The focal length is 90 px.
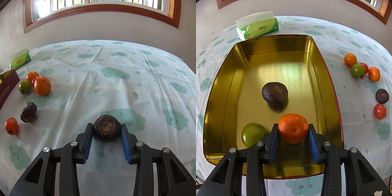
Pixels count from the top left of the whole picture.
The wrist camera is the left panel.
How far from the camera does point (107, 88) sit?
0.181 m

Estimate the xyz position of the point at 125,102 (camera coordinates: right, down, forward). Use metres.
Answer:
(0.047, 0.008, 0.155)

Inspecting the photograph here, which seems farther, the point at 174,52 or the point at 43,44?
the point at 43,44

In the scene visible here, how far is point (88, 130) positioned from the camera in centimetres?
10.0

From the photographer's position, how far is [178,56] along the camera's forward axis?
0.535 metres

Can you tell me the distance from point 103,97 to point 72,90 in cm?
6.4

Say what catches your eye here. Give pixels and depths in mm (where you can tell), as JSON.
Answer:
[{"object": "green tomato", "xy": [25, 86]}, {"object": "dark fruit", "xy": [29, 112], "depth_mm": 118}, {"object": "red tomato", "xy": [11, 126]}, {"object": "cloud-print tablecloth", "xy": [120, 75], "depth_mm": 209}]

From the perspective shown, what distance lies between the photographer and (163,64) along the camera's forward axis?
269 mm

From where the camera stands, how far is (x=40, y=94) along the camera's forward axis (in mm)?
162

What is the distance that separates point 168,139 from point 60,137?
0.163m

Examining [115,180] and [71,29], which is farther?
[71,29]

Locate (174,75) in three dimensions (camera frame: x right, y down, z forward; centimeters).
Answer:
(24.5, -7.7, 22.2)

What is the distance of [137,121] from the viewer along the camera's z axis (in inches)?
5.09

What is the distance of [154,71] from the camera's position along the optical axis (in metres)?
0.227

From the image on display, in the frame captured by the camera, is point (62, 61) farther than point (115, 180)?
Yes

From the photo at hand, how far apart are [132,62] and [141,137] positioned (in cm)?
23.4

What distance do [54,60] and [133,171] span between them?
378 mm

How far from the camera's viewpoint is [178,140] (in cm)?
9.5
